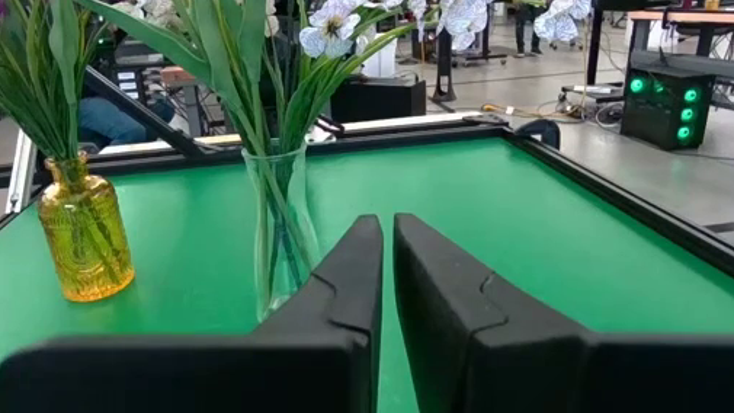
Q: sideways offset the vase @ x=77, y=208 vs gripper
1. left by 9.2 inches
2. right by 9.2 inches
A: 1
Q: fingertips to the vase @ x=77, y=208, forward component along the gripper's axis only?
1. 40.7 inches
2. 10.8 inches
3. 78.9 inches
4. 21.0 inches
A: 2
